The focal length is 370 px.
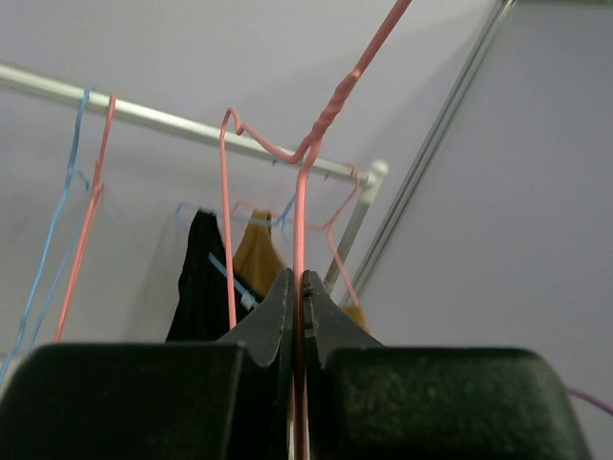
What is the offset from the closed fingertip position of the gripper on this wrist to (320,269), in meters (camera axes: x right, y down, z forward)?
(0.034, 0.074, 0.819)

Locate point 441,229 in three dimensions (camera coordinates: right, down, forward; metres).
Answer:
(0.324, -0.010, 0.907)

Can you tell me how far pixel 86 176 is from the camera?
0.547 metres

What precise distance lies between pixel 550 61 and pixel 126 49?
79.0cm

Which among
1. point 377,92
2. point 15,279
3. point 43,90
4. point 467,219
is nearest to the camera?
point 43,90

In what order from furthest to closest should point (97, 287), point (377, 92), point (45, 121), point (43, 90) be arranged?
point (377, 92) → point (97, 287) → point (45, 121) → point (43, 90)

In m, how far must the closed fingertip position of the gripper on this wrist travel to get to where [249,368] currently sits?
0.111

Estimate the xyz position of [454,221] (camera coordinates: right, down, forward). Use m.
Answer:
(0.348, -0.028, 0.883)

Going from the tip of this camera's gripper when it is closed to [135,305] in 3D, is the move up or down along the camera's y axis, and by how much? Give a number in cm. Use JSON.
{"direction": "down", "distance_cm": 11.8}

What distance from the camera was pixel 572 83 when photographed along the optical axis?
723mm

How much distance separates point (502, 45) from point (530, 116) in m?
0.187

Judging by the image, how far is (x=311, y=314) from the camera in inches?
3.86

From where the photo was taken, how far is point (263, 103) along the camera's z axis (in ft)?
2.138

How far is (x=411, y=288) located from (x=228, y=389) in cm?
97.0

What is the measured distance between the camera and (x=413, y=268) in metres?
0.957

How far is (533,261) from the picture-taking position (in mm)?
749

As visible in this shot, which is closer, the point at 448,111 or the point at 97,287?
the point at 97,287

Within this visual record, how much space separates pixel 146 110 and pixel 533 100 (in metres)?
0.767

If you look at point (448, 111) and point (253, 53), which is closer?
point (253, 53)

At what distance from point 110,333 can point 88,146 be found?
14.92 inches

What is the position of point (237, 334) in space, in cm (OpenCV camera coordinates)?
(-1.6, 2.3, 8.6)

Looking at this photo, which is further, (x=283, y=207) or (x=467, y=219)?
(x=467, y=219)

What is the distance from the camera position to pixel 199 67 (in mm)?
566

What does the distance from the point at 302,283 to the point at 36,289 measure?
64.3 centimetres

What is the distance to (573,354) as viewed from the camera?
684mm

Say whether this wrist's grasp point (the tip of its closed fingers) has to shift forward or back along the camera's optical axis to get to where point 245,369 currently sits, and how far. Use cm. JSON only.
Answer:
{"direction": "back", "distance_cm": 11.3}

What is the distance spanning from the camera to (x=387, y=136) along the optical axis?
852 millimetres
